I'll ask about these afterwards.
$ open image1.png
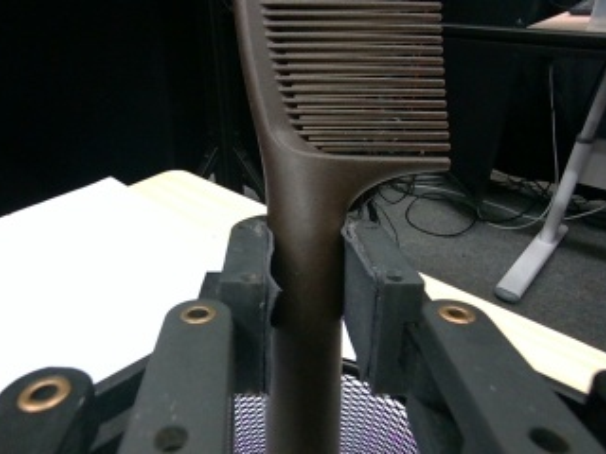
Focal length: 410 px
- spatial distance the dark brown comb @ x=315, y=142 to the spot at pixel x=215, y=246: 29.0 centimetres.
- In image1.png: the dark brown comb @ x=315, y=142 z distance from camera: 10.1 centimetres.
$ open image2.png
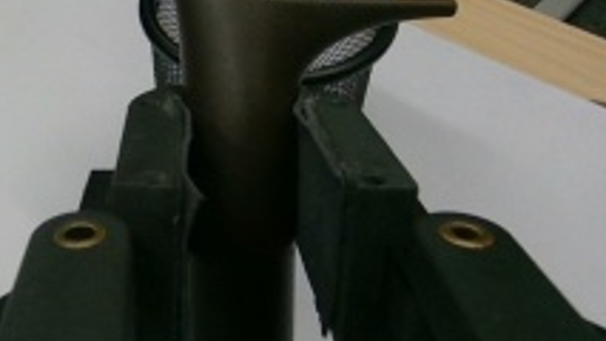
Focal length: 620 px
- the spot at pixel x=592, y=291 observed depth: 27.3 centimetres.
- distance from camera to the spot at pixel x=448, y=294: 6.6 centimetres.
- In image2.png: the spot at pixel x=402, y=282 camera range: 7.7 centimetres.
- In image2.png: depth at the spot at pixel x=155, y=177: 7.4 centimetres.
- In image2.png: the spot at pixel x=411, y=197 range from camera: 7.6 centimetres.
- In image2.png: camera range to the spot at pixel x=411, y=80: 34.4 centimetres.
